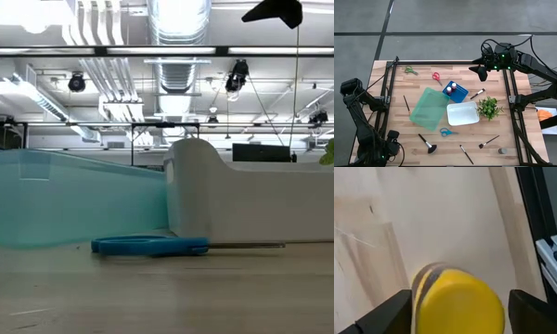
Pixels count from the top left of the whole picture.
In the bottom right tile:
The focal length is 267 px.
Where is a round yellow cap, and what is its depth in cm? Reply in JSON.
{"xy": [459, 318], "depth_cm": 9.2}
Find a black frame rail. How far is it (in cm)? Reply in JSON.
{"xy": [522, 177], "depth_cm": 19.7}
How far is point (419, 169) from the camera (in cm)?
18.7
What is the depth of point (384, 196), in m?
0.185
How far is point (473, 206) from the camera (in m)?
0.194
